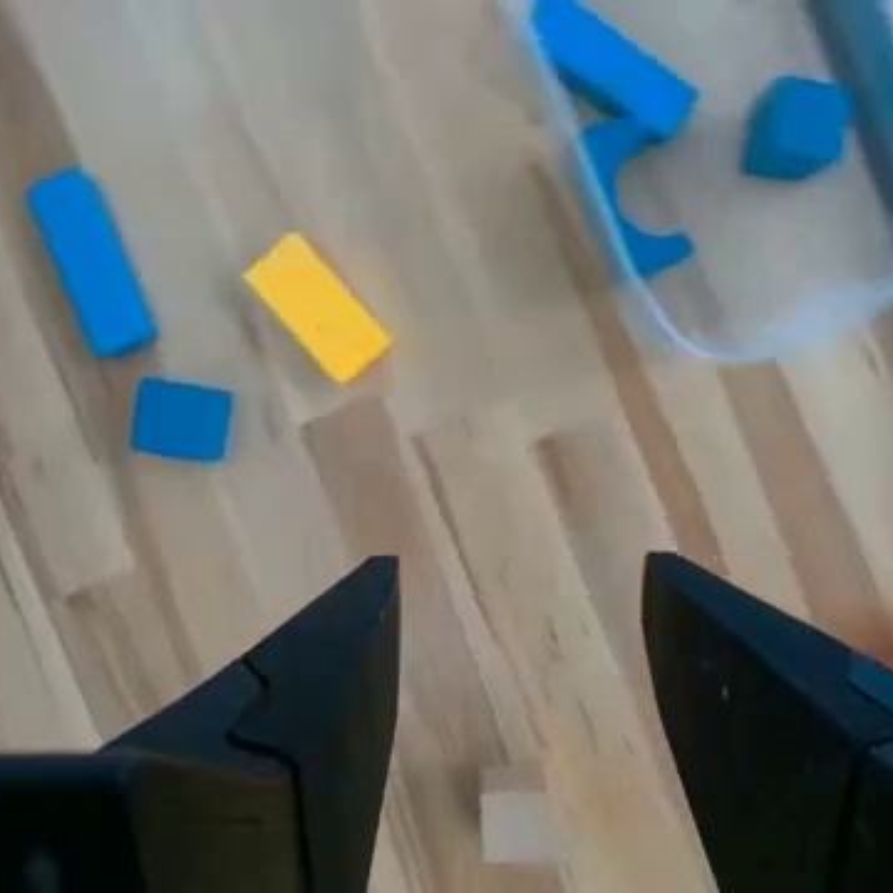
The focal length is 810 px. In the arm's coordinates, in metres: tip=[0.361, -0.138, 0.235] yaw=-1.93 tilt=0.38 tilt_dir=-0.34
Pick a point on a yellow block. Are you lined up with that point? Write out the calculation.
Yellow block: at (303, 293)
Where the gripper would land: (483, 504)
Gap right in the image ≈ -0.075 m
Gap up in the image ≈ 0.088 m
Image right, in the arm's axes = (cos(yaw), sin(yaw)) = (cos(-1.93), sin(-1.93)) = (-0.352, -0.936)
Image up, in the arm's axes = (-sin(yaw), cos(yaw)) = (0.936, -0.352)
Move = gap right × image right + gap up × image up = -0.075 × (-0.352, -0.936) + 0.088 × (0.936, -0.352) = (0.109, 0.039) m
New position = tip + move = (0.361, -0.138) + (0.109, 0.039) = (0.470, -0.099) m
Length of the move = √(0.109² + 0.039²) = 0.116 m
Lined up (within 0.02 m)? 0.116 ≥ 0.02, so no
